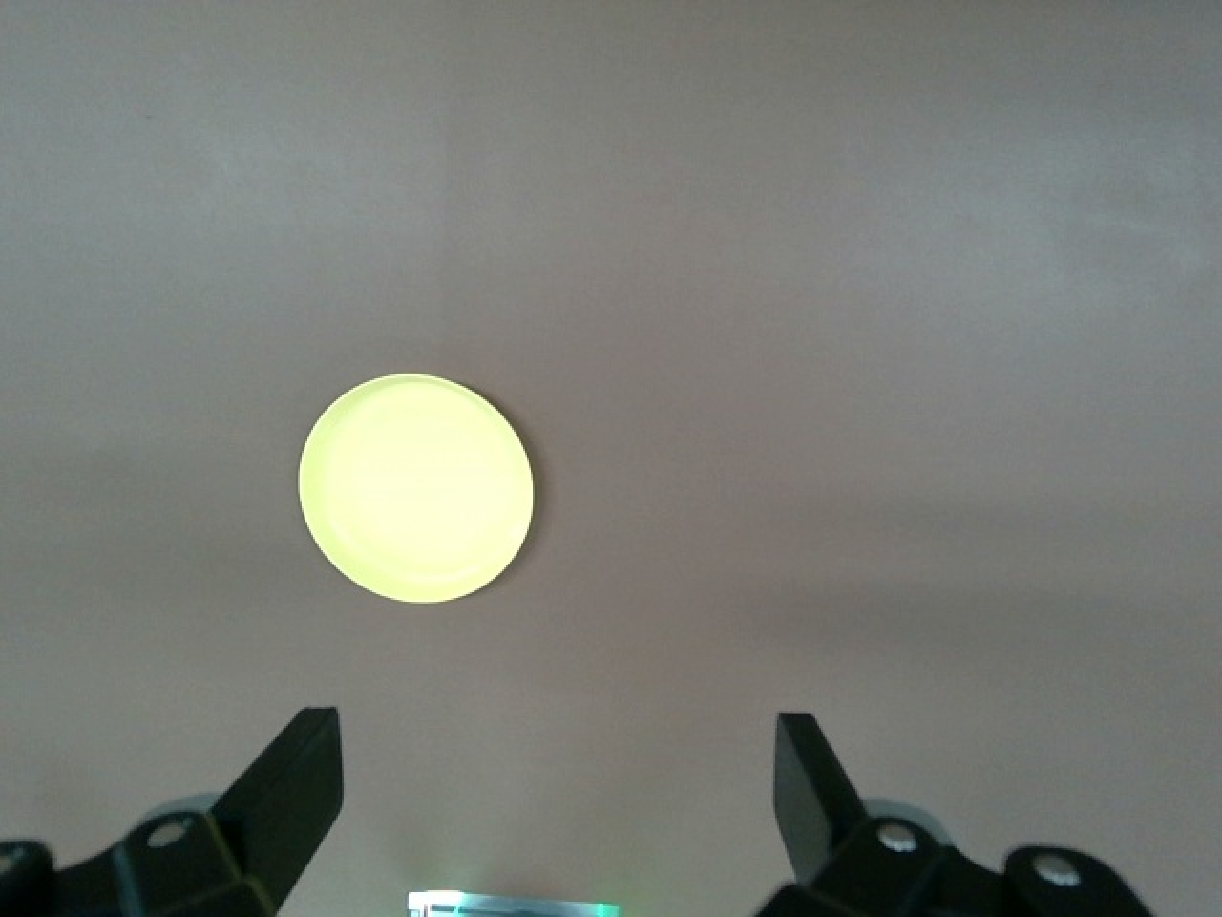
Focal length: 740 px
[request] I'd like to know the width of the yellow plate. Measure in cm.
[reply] 18.3 centimeters
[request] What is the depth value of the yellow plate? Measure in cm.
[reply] 59.3 centimeters
